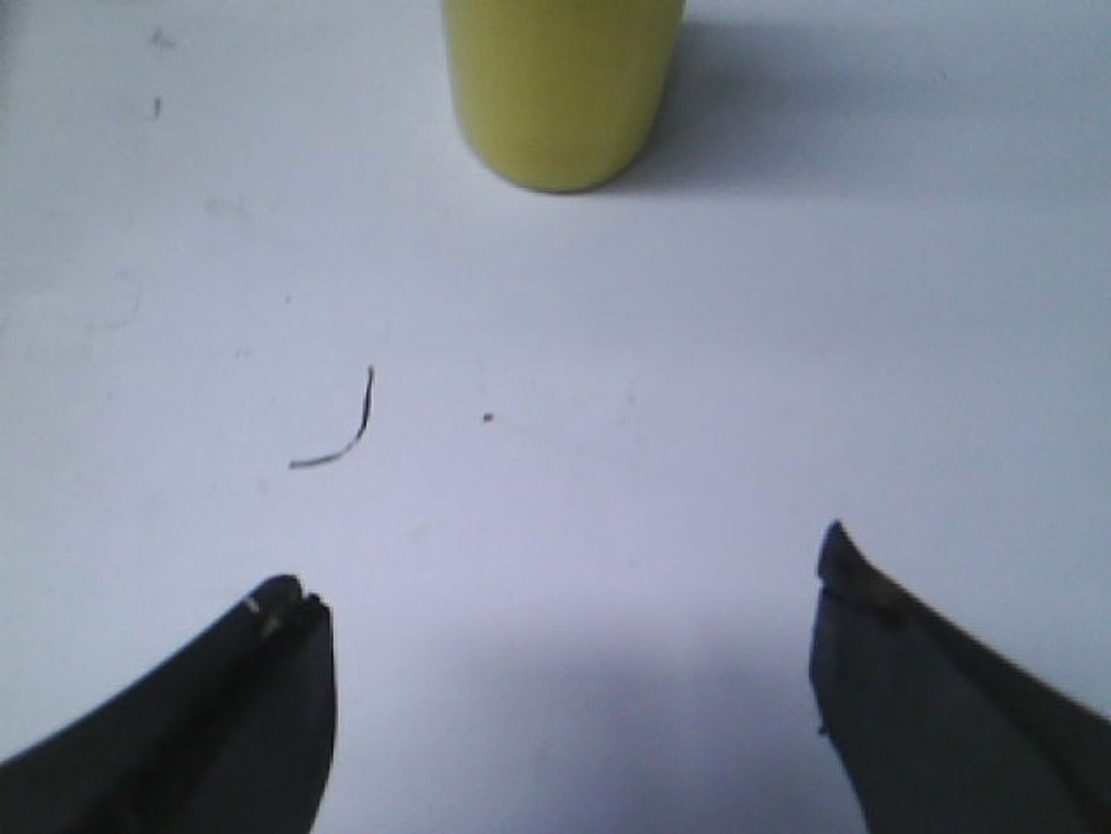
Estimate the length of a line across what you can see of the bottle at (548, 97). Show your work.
Actual size ≈ 5.9 cm
Edges: (453, 97), (662, 97)
Size in pixels = 662 − 453 = 209 px
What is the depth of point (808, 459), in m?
0.246
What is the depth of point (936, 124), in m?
0.279
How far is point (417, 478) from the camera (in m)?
0.240
